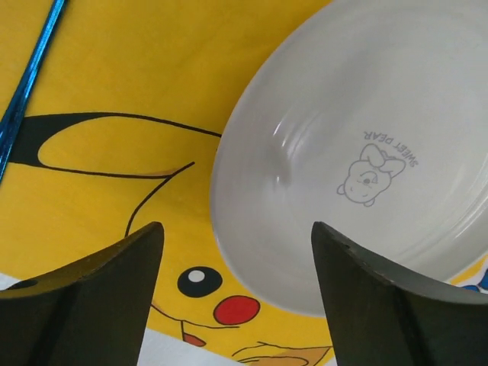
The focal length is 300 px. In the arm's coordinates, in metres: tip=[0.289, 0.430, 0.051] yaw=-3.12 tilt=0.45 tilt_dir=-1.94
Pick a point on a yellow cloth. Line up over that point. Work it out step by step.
Yellow cloth: at (177, 61)
Where the gripper would land: (232, 213)
Error right in the image ≈ -0.023 m
Error up in the image ≈ 0.075 m
Image right, in the arm's axes = (cos(yaw), sin(yaw)) = (cos(-3.12), sin(-3.12)) = (-1.000, -0.022)
Image up, in the arm's axes = (-sin(yaw), cos(yaw)) = (0.022, -1.000)
Move = error right × image right + error up × image up = -0.023 × (-1.000, -0.022) + 0.075 × (0.022, -1.000) = (0.025, -0.074) m
Target = tip + move = (0.289, 0.430) + (0.025, -0.074) = (0.314, 0.356) m
Length of the move = √(0.025² + (-0.074)²) = 0.078 m
Already lined up (within 0.02 m)? 0.078 ≥ 0.02, so no
